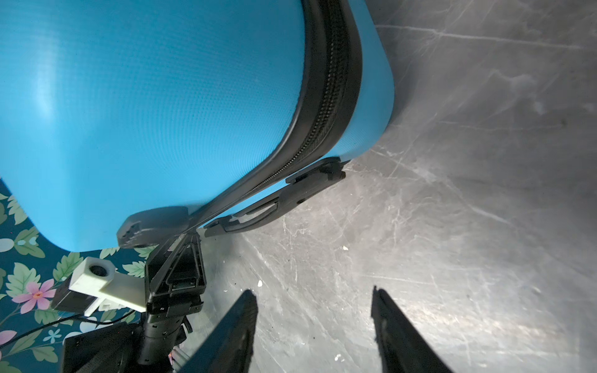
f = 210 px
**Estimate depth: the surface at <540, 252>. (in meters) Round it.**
Its depth is about 0.12 meters.

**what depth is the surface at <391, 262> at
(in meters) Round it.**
Close to 0.18 meters.

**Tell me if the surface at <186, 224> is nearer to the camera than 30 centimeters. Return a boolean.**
true

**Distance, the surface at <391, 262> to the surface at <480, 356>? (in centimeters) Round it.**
~8 centimeters

